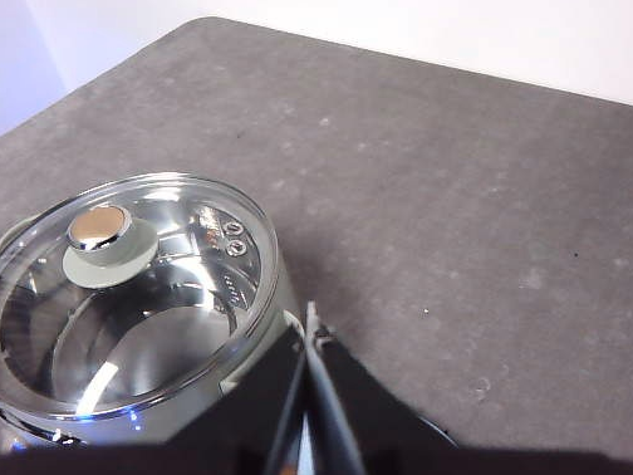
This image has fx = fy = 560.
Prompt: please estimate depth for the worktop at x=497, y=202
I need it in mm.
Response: It's 638 millimeters away.

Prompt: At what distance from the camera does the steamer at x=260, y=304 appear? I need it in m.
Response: Maybe 0.410 meters.

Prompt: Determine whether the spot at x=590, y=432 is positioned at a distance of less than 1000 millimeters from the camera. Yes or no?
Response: Yes.

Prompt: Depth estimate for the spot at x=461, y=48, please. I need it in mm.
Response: Roughly 832 millimeters from the viewpoint.

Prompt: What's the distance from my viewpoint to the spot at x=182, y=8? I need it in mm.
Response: That's 1121 millimeters.

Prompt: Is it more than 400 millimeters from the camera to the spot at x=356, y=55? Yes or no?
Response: Yes.

